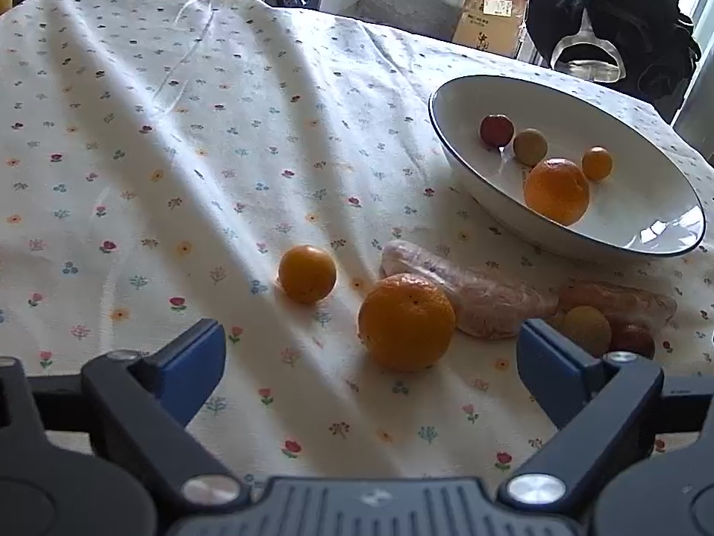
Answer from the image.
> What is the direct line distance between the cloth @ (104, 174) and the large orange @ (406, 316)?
roughly 18.0 cm
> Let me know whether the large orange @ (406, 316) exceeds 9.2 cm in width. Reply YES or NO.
NO
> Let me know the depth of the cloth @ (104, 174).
roughly 27.7 cm
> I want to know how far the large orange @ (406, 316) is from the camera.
roughly 21.6 cm
